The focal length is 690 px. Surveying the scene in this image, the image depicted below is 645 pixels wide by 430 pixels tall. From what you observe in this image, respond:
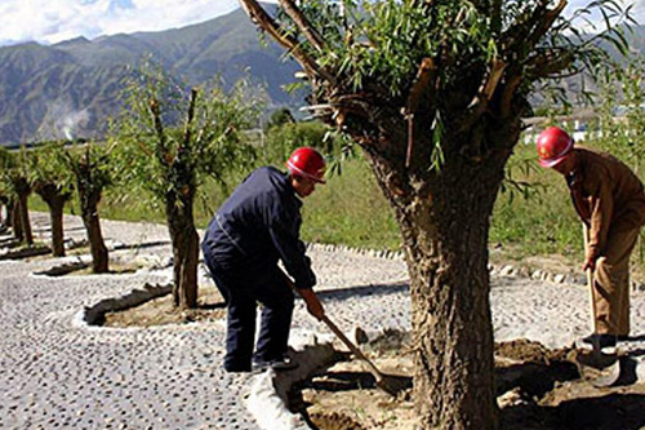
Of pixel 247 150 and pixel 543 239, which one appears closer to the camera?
pixel 247 150

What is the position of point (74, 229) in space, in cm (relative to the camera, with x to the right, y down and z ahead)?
(-859, 49, 2386)

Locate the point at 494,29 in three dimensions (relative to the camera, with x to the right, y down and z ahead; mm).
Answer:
(867, -936, 3468)

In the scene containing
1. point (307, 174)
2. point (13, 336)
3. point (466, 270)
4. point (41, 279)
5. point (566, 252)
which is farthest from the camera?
point (41, 279)

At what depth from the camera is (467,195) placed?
386cm

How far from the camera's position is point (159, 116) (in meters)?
8.05

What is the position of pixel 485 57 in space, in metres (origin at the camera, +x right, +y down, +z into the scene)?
(0.84, -0.81, 3.54)

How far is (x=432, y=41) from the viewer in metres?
3.49

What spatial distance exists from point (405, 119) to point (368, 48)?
1.42 feet

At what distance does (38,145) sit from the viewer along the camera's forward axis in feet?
51.7

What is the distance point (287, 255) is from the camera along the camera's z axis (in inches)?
190

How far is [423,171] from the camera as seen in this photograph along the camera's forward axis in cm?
380

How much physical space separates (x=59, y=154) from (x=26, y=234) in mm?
6852

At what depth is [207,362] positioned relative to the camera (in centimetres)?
567

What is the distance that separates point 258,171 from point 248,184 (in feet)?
0.41

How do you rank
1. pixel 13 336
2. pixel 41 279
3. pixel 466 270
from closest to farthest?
1. pixel 466 270
2. pixel 13 336
3. pixel 41 279

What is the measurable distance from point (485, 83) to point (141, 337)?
14.5 ft

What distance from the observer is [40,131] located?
582 inches

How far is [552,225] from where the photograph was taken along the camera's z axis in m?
10.9

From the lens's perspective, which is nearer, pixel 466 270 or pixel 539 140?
pixel 466 270

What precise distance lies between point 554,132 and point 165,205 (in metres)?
4.87

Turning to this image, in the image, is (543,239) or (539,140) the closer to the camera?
(539,140)

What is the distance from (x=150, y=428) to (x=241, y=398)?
672 mm
